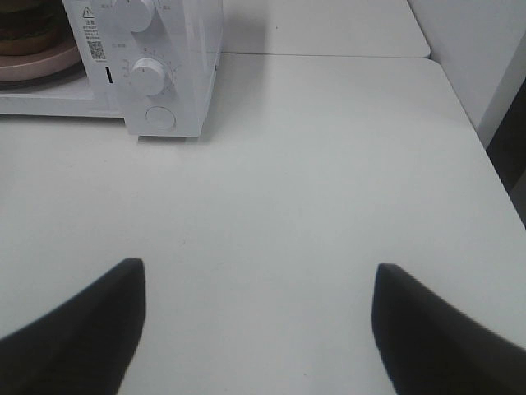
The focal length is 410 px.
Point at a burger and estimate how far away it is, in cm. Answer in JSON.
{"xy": [31, 24], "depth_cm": 55.5}
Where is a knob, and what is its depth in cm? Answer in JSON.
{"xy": [134, 14], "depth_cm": 39.6}
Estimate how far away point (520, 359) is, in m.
0.076
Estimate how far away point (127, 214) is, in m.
0.454
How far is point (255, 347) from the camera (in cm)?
35.5
